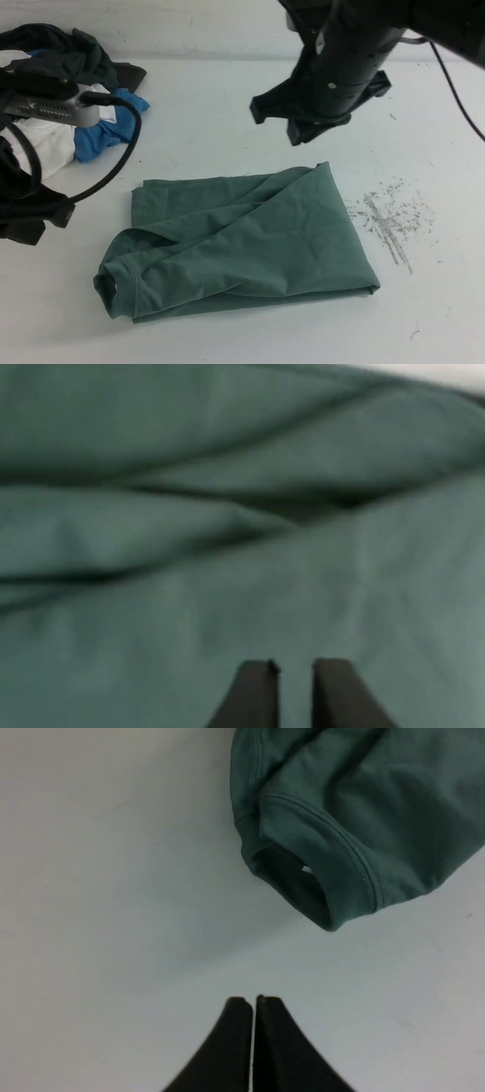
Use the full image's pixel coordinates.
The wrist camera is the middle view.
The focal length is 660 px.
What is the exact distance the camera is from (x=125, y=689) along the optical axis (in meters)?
0.28

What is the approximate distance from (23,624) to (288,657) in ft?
0.37

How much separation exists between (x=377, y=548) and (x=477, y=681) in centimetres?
7.0

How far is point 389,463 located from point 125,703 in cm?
15.4

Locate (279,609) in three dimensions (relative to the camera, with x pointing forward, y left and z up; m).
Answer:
(0.278, -0.016, -0.027)

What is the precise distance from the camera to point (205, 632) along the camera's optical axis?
27.9 cm

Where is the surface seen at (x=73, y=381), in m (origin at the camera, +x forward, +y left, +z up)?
(0.307, 0.077, 0.076)

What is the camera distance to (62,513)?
283 mm

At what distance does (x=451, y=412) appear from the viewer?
0.947ft

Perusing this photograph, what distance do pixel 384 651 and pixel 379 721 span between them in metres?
0.19

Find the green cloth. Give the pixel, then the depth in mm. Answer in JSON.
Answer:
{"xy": [155, 554], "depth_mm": 281}

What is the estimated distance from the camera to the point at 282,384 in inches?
11.95

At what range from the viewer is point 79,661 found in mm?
285

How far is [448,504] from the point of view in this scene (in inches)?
11.31

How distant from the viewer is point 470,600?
0.926ft
